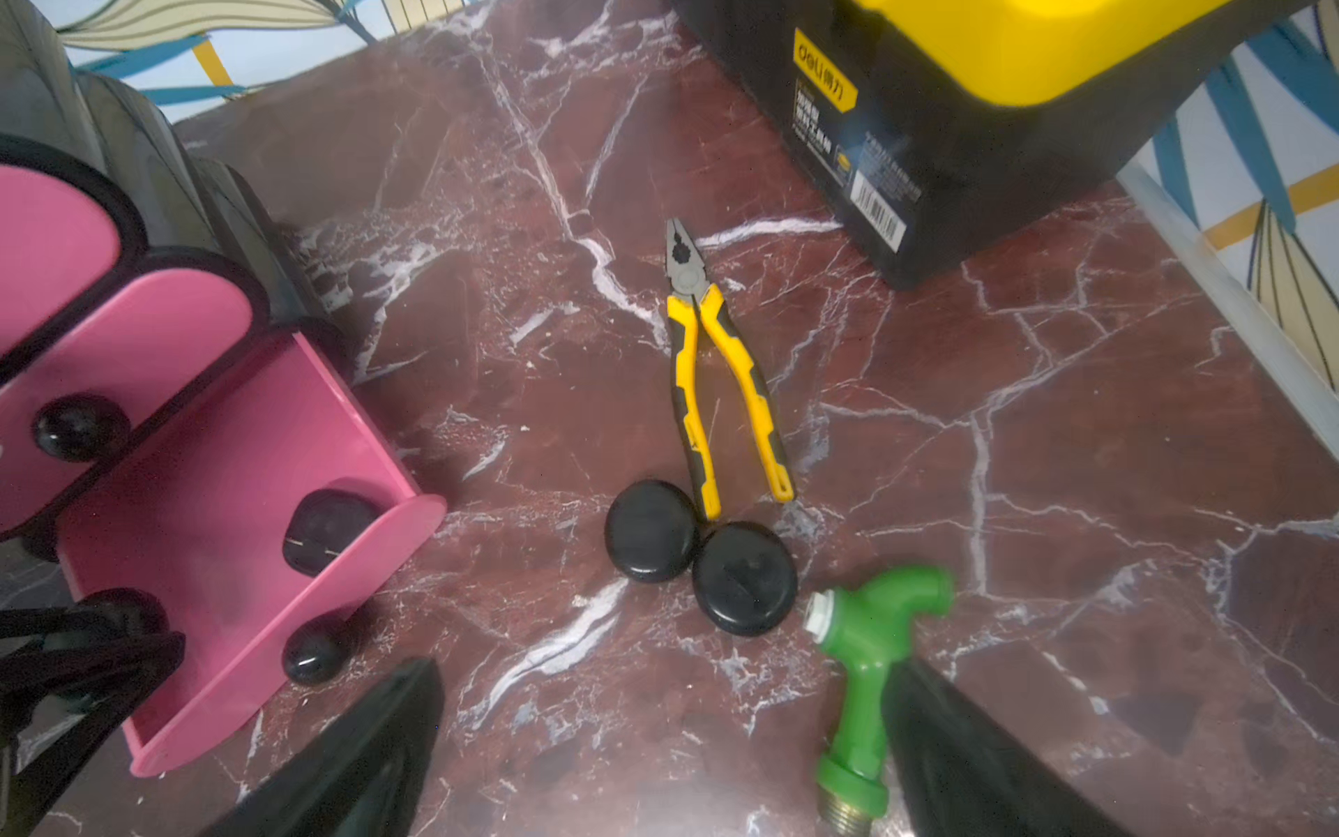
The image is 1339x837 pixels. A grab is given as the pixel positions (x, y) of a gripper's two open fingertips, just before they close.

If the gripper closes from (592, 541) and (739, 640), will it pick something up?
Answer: No

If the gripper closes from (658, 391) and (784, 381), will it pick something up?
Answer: Yes

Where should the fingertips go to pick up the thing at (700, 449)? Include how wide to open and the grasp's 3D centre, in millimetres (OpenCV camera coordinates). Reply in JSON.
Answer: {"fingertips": [[656, 397], [793, 415]], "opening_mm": 78, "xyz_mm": [37, -3, 266]}

